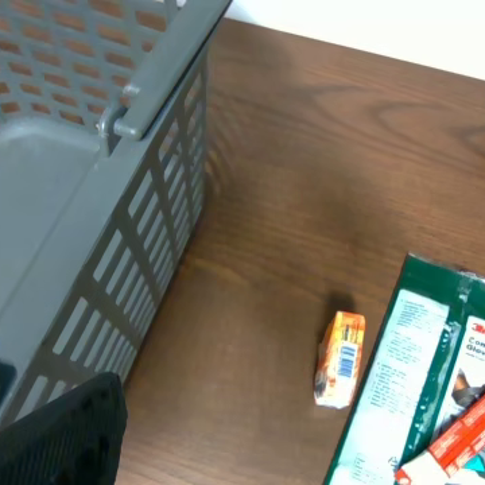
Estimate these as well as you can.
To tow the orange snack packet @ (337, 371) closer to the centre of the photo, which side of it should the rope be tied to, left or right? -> left
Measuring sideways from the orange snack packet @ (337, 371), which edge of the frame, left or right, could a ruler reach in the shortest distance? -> right
